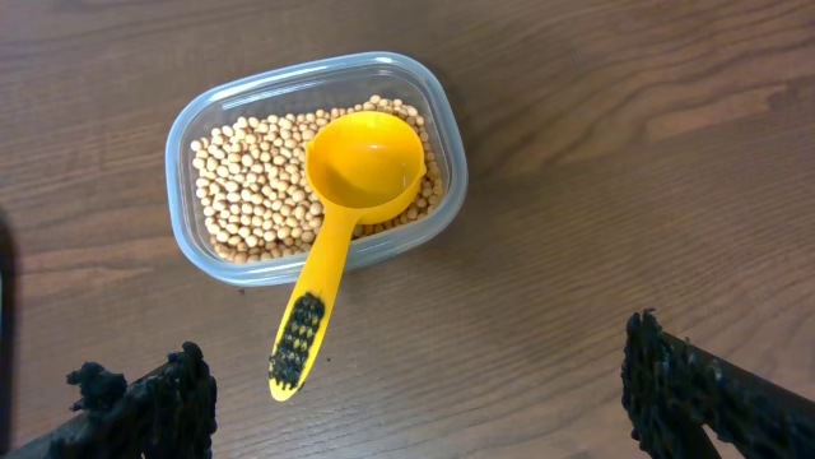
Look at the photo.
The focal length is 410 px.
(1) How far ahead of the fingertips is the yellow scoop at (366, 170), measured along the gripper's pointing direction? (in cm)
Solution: 16.4
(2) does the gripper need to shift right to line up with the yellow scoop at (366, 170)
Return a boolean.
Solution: false
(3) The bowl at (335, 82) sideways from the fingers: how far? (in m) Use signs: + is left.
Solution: 0.042
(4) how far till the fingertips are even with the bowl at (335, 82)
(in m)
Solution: 0.188
